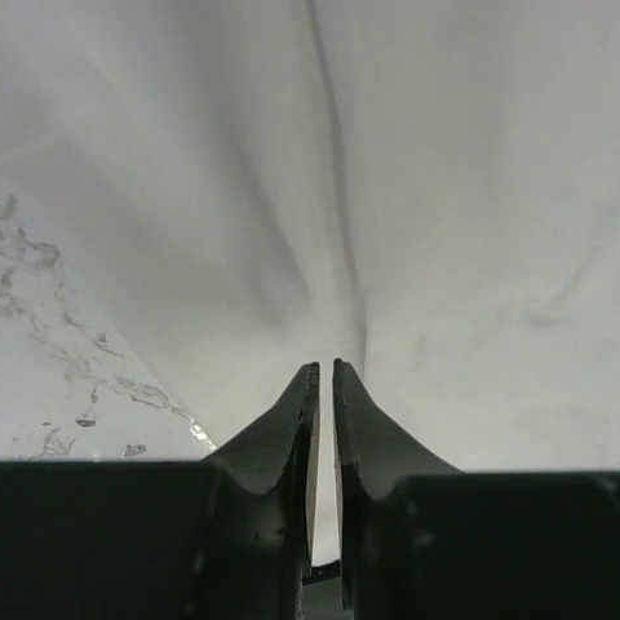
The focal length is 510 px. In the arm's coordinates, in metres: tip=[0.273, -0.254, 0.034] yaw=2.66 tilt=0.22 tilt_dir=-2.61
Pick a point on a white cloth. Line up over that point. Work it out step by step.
White cloth: at (447, 194)
Spot straight below the gripper: (315, 313)
Offset right in the image ≈ 0.040 m
Offset up in the image ≈ 0.042 m
Image right, in the arm's axes = (cos(yaw), sin(yaw)) = (cos(2.66), sin(2.66)) = (-0.886, 0.463)
Image up, in the arm's axes = (-sin(yaw), cos(yaw)) = (-0.463, -0.886)
Move = offset right × image right + offset up × image up = 0.040 × (-0.886, 0.463) + 0.042 × (-0.463, -0.886) = (-0.055, -0.019) m
New position = tip + move = (0.273, -0.254) + (-0.055, -0.019) = (0.218, -0.273) m
Distance to move = √((-0.055)² + (-0.019)²) = 0.058 m
Already lined up (within 0.02 m)? 0.058 ≥ 0.02, so no
